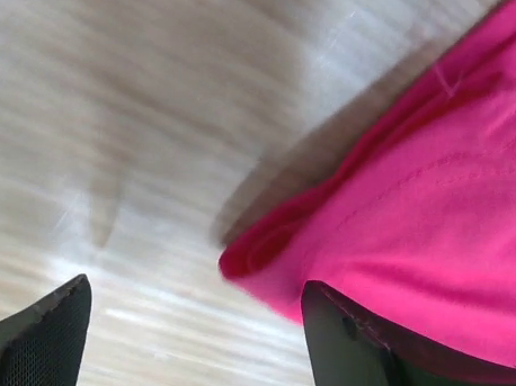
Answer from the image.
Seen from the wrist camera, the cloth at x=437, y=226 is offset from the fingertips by 7.8 centimetres right.
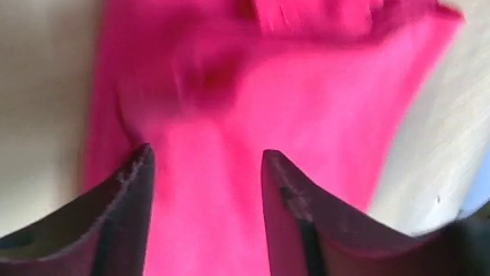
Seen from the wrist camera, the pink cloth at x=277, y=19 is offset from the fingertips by 2.6 centimetres right.
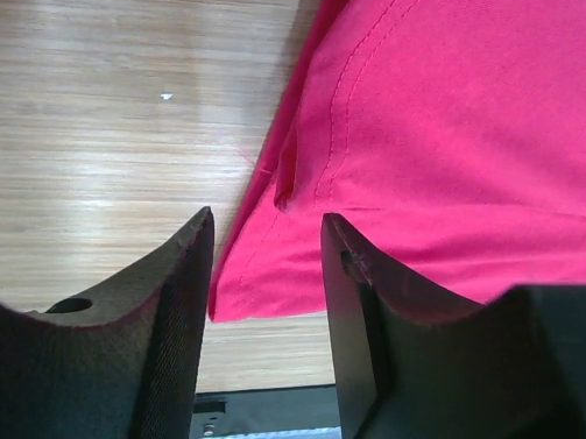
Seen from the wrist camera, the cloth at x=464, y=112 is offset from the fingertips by 7.5 centimetres right.
